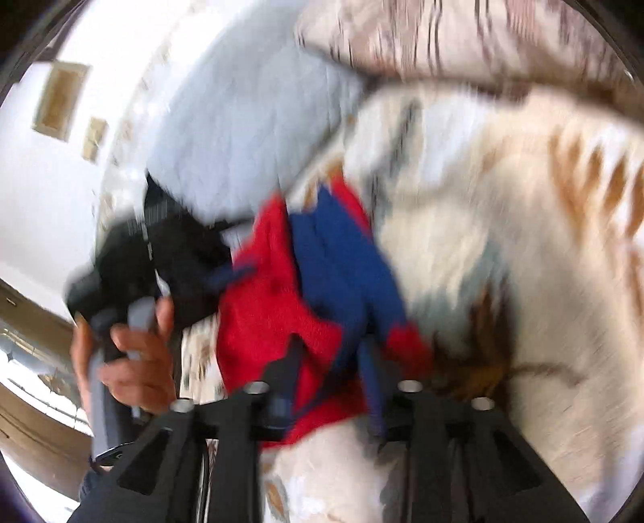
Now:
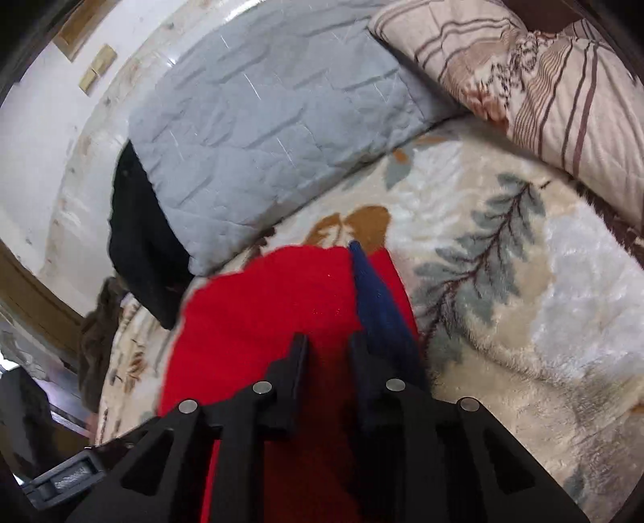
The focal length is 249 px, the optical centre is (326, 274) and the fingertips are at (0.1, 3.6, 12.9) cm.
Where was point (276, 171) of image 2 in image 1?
[271, 162]
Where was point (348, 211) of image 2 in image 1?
[323, 166]
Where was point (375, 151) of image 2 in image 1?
[333, 122]
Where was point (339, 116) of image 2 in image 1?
[299, 109]
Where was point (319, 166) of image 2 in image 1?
[298, 147]
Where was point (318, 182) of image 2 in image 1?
[301, 157]
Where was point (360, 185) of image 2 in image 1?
[328, 148]
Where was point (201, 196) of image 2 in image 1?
[223, 197]
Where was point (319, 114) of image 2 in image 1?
[286, 113]
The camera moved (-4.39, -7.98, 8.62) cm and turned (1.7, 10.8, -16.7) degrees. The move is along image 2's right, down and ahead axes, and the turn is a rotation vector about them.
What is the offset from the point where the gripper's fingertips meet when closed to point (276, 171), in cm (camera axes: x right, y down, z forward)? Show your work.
Same point in image 1: (271, 162)
Lens distortion: too large to triangulate
Depth ≈ 26.9 cm
Right of the camera ≈ -5.9 cm
Down from the camera ≈ -12.1 cm
From the fingertips = (right, down, depth) - fingertips = (-5.9, -12.1, 26.9) - (0.1, 3.6, 12.9) = (-6.0, -15.7, 14.0) cm
If I closed now, would that point be between the fingertips? no
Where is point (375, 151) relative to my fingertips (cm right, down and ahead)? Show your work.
Same point in image 1: (333, 122)
Lens distortion: too large to triangulate
Depth ≈ 26.4 cm
Right of the camera ≈ 5.8 cm
Down from the camera ≈ -14.6 cm
From the fingertips = (right, down, depth) - fingertips = (5.8, -14.6, 26.4) - (0.1, 3.6, 12.9) = (5.7, -18.2, 13.5) cm
If I closed now, would that point be between the fingertips? no
